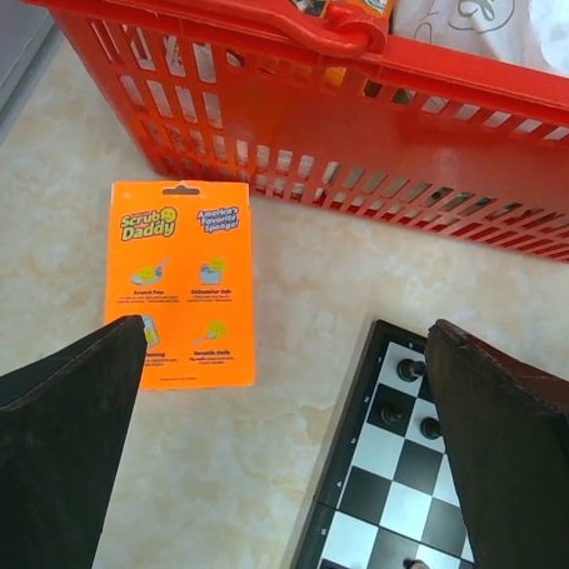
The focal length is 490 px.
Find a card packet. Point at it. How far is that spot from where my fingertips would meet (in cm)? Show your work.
Where the fingertips would meet: pixel (282, 332), depth ~ 14.9 cm
Card packet: pixel (181, 283), depth ~ 34.6 cm
Forward = object depth - fingertip depth = 34.6 - 14.9 = 19.7 cm
Right of the fingertips ~ -6.9 cm
Down from the fingertips ~ -1.0 cm
Straight-line distance = sqrt(forward**2 + right**2 + down**2) = sqrt(19.7**2 + (-6.9)**2 + (-1.0)**2) = 20.9 cm
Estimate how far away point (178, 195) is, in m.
0.363
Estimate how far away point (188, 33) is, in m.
0.191
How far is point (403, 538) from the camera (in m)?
0.344
